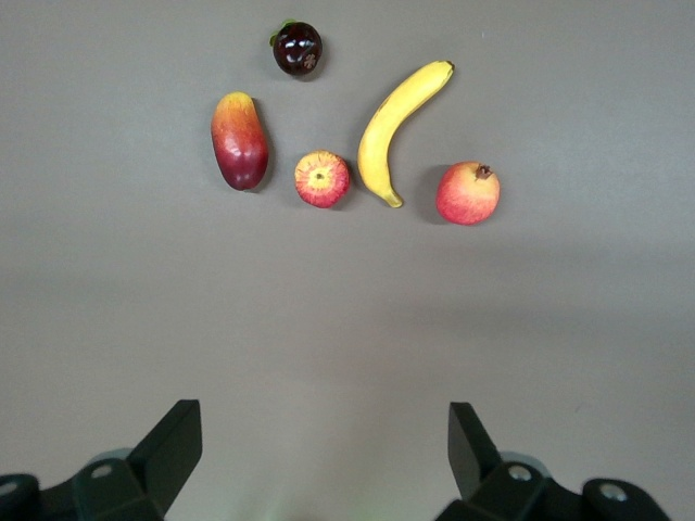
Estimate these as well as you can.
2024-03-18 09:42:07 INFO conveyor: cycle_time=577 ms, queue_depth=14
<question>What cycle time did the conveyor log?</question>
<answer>The conveyor logged a cycle time of 577 ms.</answer>
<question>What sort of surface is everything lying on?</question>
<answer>Everything is lying on a plain, smooth grey surface.</answer>
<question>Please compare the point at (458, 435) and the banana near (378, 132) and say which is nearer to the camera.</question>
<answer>point at (458, 435)</answer>
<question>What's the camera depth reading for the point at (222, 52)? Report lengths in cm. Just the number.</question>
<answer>55.0</answer>
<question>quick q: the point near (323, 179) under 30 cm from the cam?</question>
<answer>no</answer>
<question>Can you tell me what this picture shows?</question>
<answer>It shows a banana, a mango, a pomegranate, a small red-and-yellow fruit and a dark, glossy, round item with a green top on a grey surface, with two black gripper fingers at the bottom.</answer>
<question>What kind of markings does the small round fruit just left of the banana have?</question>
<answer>It has red and yellow streaks spreading out from a pale yellowish centre.</answer>
